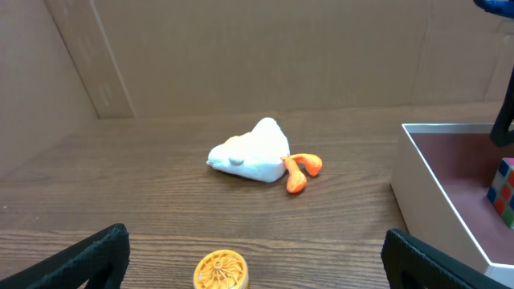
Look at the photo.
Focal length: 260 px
Of the colour-tiled puzzle cube at 500,193 or the yellow disc, which one would someone be wrong to call the one on the left in this photo?
the colour-tiled puzzle cube
Suppose the robot picks up the yellow disc, then the colour-tiled puzzle cube at 500,193. Which way does its hand move between the picks, left or right?
right
